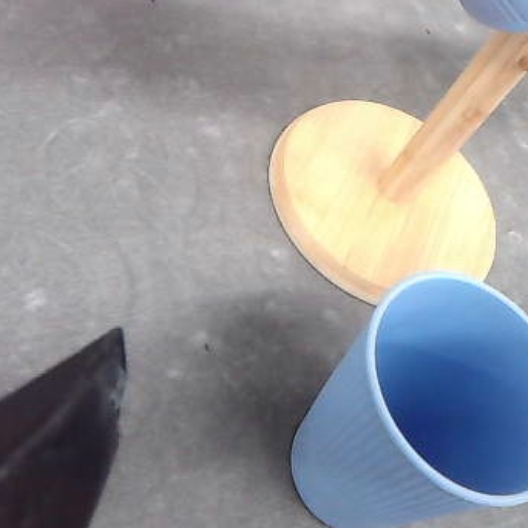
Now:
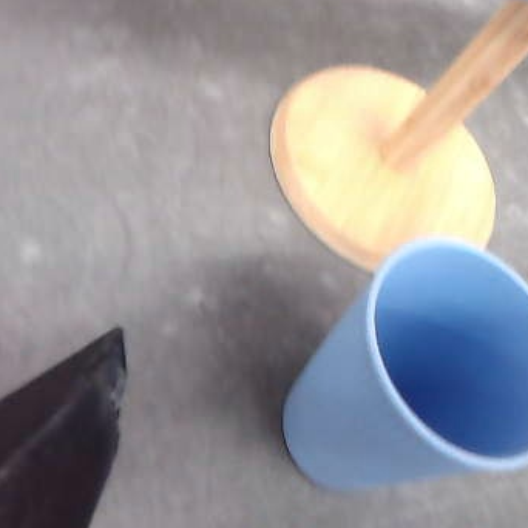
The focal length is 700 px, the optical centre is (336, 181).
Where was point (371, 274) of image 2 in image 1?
[373, 308]
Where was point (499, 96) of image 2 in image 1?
[495, 123]
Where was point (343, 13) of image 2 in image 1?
[338, 47]
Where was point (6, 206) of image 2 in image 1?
[10, 254]
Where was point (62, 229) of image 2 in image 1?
[66, 275]
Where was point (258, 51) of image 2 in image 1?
[255, 89]
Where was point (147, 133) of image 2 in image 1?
[148, 175]
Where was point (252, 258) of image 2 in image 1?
[255, 296]
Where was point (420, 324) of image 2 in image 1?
[424, 358]
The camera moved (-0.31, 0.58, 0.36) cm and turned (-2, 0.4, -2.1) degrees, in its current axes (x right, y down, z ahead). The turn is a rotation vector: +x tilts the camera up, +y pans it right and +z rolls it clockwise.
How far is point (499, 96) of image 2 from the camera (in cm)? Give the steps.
Match in image 1: (495, 123)
Lens distortion: small
Corrected for the turn = (495, 123) rotated by (2, -0.4, 2.1) degrees = (493, 104)
Parallax in y = 104 - 96 = 8 px, too small to triangulate
Estimated depth: about 53.5 cm
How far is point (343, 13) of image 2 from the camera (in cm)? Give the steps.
Match in image 1: (338, 47)
Lens distortion: small
Corrected for the turn = (338, 47) rotated by (2, -0.4, 2.1) degrees = (339, 22)
Parallax in y = 22 - 13 = 9 px, too small to triangulate
Estimated depth: about 50.8 cm
